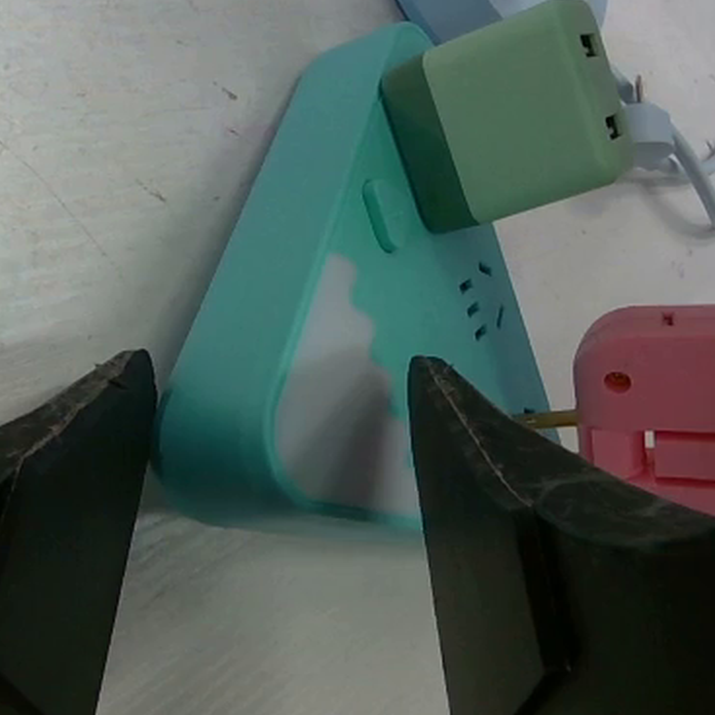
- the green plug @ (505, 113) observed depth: 0.166 meters
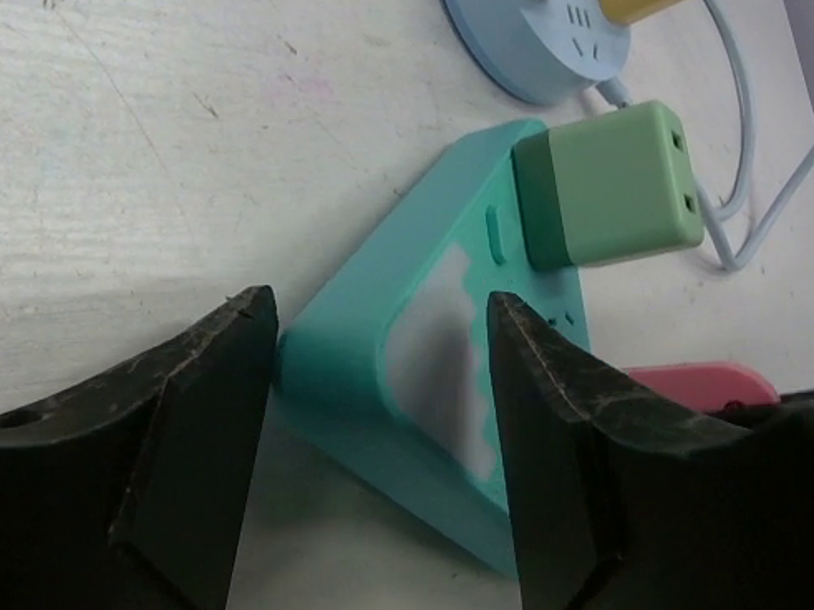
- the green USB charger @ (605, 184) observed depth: 0.176 meters
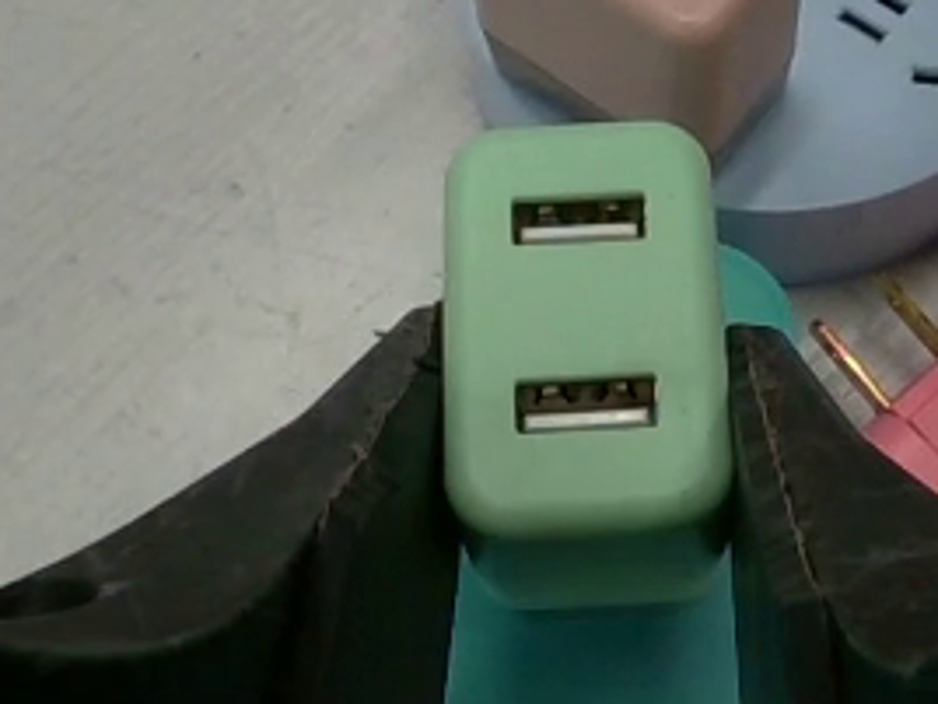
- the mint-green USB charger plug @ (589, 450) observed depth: 0.119 meters
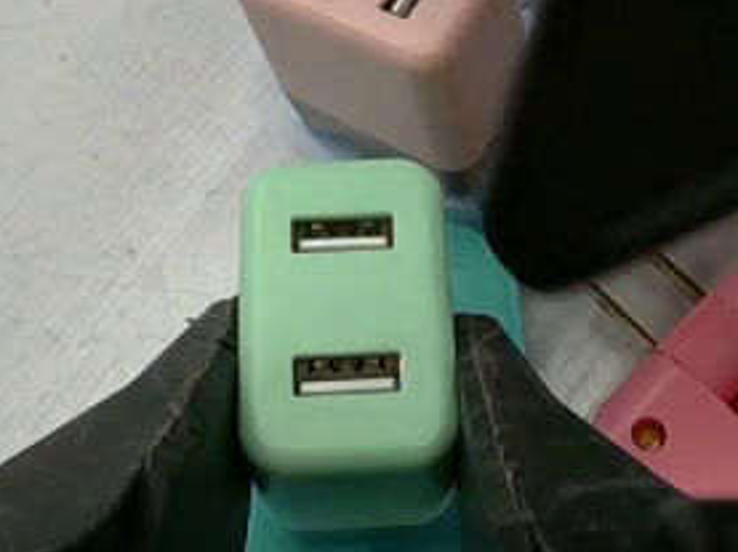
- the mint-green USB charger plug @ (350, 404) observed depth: 0.119 meters
